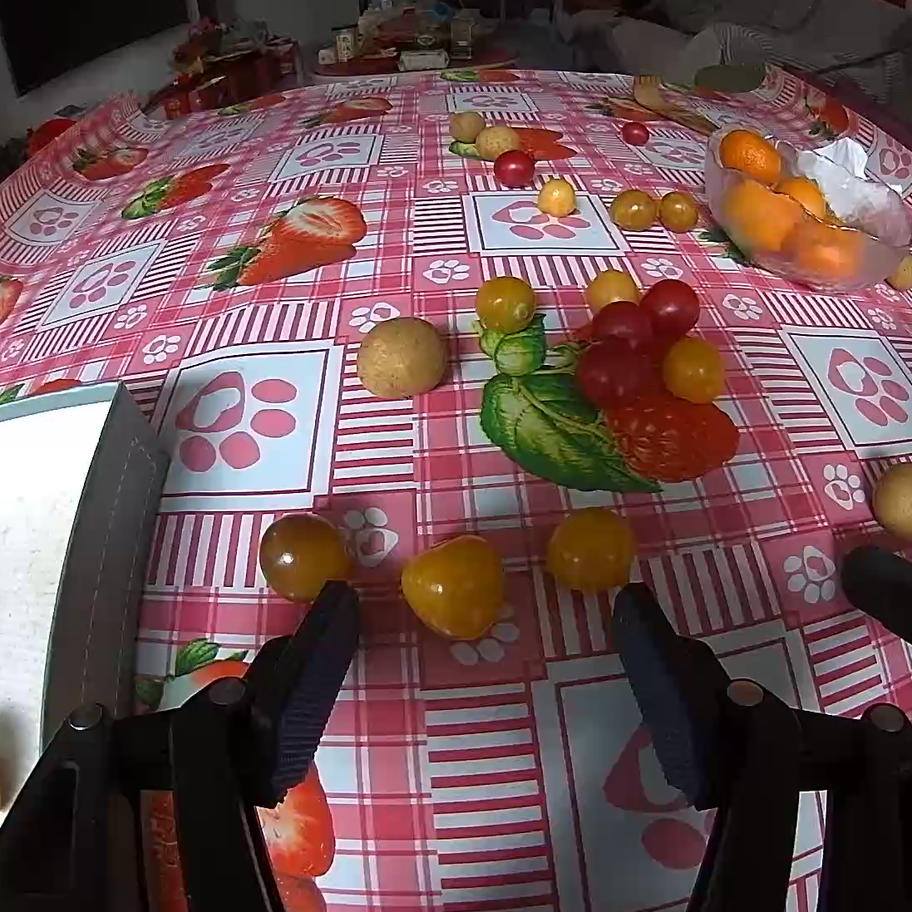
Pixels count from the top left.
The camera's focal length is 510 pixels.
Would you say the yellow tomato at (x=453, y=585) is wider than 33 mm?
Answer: nope
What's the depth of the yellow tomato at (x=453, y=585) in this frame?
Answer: 10.8 cm
